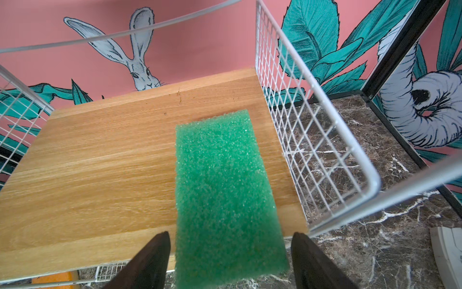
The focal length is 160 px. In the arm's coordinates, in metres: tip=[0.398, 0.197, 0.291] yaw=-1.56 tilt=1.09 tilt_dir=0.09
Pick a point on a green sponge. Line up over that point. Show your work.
Green sponge: pixel (230, 242)
Spot straight below the gripper: (230, 242)
Error right in the picture: about 0.000 m
Error up in the picture: about 0.000 m
Picture right, in the arm's axes = (cos(yaw), sin(yaw)) = (cos(-1.56), sin(-1.56)) = (0.011, -1.000)
Picture up, in the arm's axes = (-sin(yaw), cos(yaw)) = (1.000, 0.011)
Move = error right * picture right + error up * picture up = 0.000 * (0.011, -1.000) + 0.000 * (1.000, 0.011) = (0.000, 0.000) m
Goal = tip + move = (0.398, 0.197) + (0.000, 0.000) = (0.398, 0.197) m
Distance to move = sqrt(0.000^2 + 0.000^2) = 0.000 m
Lined up already (within 0.02 m)? 0.000 < 0.02, so yes
